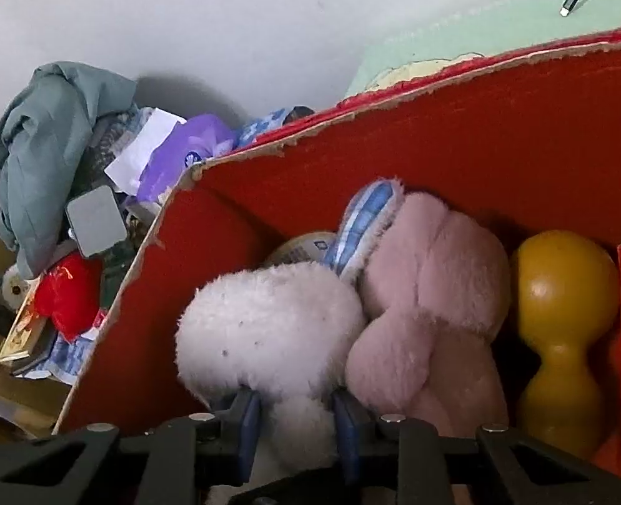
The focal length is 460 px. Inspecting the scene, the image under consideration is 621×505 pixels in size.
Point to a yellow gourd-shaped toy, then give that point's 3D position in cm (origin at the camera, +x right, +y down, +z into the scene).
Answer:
(565, 334), at (10.3, 3.1, 16.9)

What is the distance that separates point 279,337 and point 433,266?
65mm

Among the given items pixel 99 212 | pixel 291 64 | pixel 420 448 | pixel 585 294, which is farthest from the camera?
pixel 291 64

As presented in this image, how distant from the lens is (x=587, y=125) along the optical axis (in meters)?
0.15

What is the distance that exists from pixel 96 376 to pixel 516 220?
211 millimetres

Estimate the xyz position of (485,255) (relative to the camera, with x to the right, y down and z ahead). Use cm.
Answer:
(6.7, 0.1, 17.3)

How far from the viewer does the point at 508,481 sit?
64mm

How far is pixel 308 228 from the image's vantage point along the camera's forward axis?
271mm

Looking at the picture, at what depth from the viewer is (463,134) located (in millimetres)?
181

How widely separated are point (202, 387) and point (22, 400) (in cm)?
115.1

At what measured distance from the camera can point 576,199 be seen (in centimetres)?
18.4

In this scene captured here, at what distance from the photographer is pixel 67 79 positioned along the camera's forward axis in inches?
22.94

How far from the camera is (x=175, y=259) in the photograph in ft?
0.81

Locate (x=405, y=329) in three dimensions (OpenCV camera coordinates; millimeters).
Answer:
(31, 25, 149)

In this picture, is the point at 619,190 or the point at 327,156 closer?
the point at 619,190

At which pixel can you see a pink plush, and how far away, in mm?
(430,315), 162 mm

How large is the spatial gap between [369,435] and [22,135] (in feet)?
2.13

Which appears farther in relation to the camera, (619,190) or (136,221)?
(136,221)

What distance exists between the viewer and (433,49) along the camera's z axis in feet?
1.53
